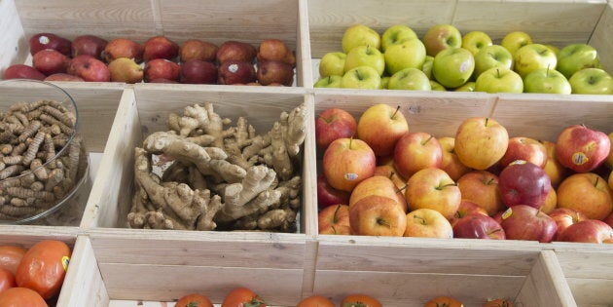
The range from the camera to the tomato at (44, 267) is 907 mm.
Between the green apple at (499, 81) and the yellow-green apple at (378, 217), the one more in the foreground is the yellow-green apple.
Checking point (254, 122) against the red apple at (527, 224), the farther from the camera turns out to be point (254, 122).
